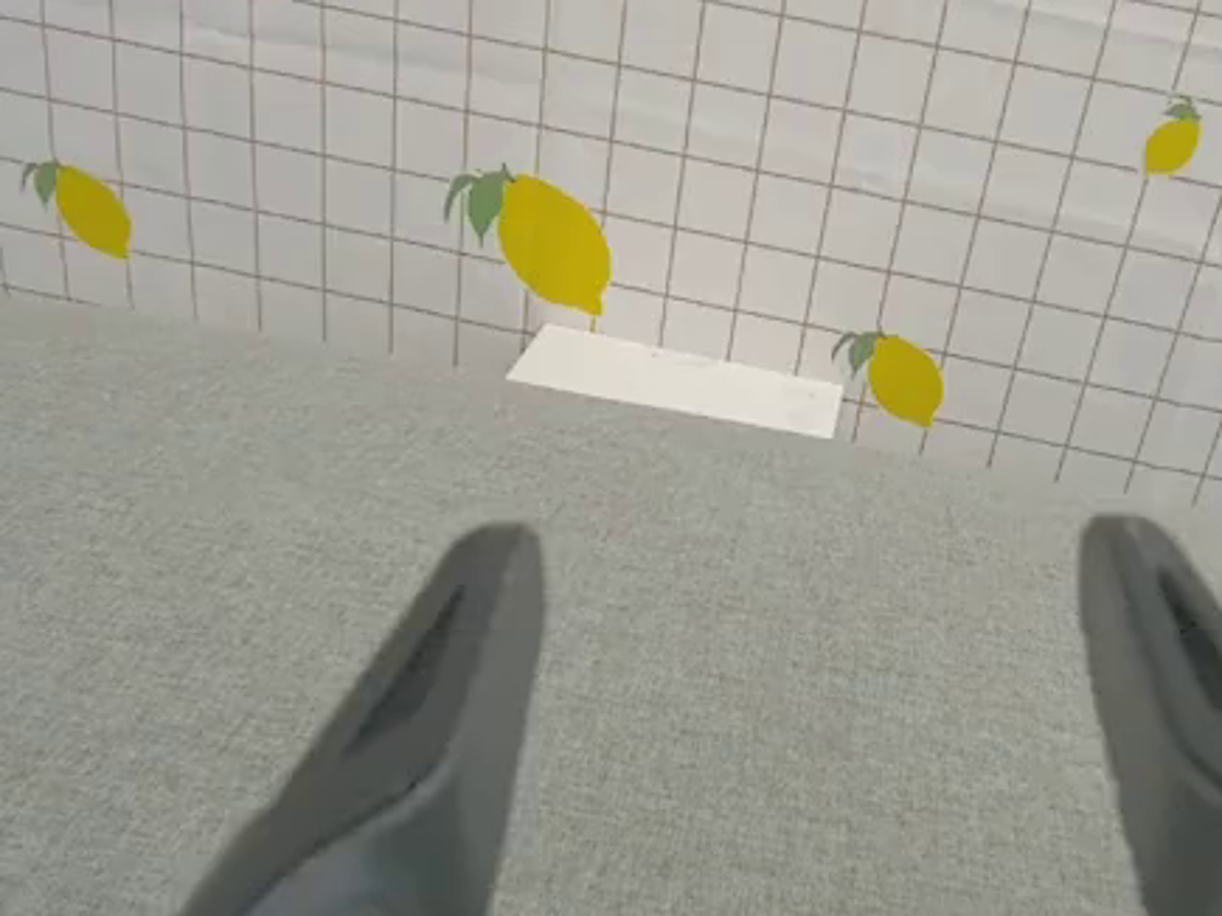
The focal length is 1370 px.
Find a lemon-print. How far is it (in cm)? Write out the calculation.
Position in the image: (557, 254)
Edge pixels: (475, 173), (603, 292)
Apparent size = sqrt((603 - 475)^2 + (292 - 173)^2) = 175 px
Actual size ≈ 11.7 cm
Depth = focal length * actual size / apparent size = 1370 * 11.7 / 175 = 91.6 cm
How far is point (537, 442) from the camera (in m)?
0.407
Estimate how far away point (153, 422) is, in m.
0.383
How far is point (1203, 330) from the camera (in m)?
0.916
